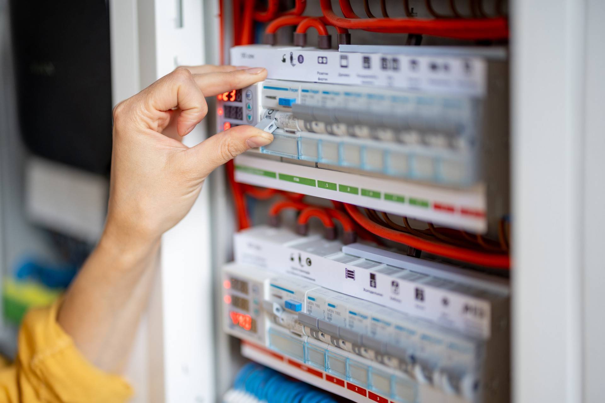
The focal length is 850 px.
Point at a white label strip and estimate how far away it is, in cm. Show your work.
Pixel: (368, 290)
Edge pixels: (234, 243), (490, 321)
Size in the image = √((490 - 234)² + (321 - 243)²) = 268 px
Real size ≈ 21.0 cm
Distance from the camera = focal length · real size / size in the image = 850 · 21.0 / 268 = 66.6 cm
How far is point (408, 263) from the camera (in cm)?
66.7
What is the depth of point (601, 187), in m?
0.556
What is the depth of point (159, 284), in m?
0.778
